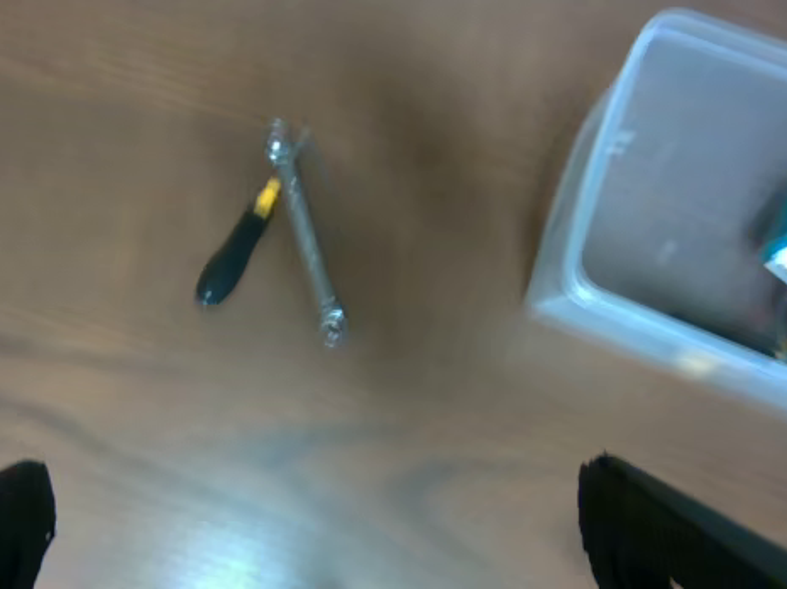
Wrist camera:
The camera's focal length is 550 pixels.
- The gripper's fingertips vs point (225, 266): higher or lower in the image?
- Lower
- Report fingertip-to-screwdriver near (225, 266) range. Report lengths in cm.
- About 29.2 cm
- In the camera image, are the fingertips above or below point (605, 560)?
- Above
